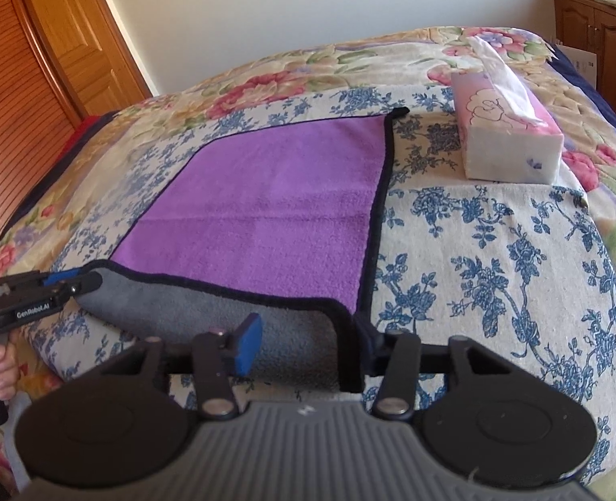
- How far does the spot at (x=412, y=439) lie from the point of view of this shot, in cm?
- approx. 5 centimeters
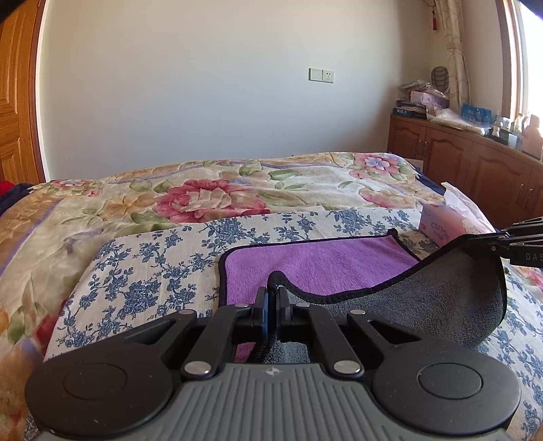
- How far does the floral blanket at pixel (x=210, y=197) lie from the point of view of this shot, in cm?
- approx. 60 centimeters
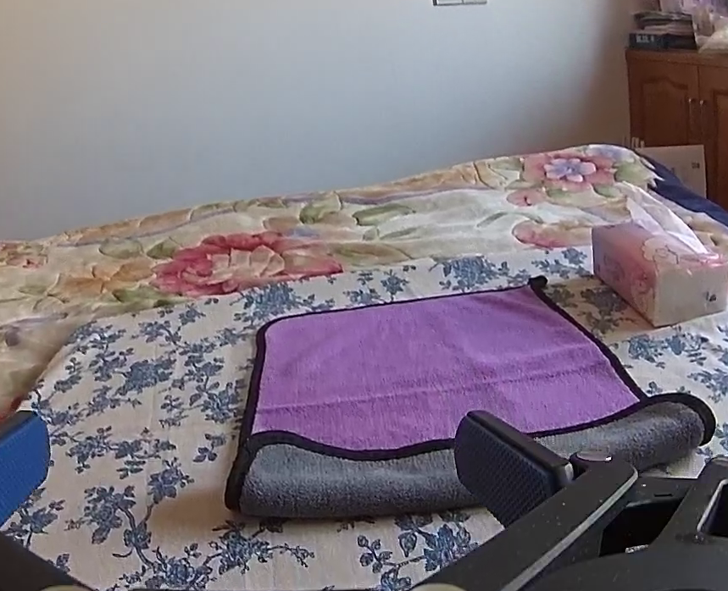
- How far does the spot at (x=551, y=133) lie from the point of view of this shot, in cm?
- approx. 194 centimeters
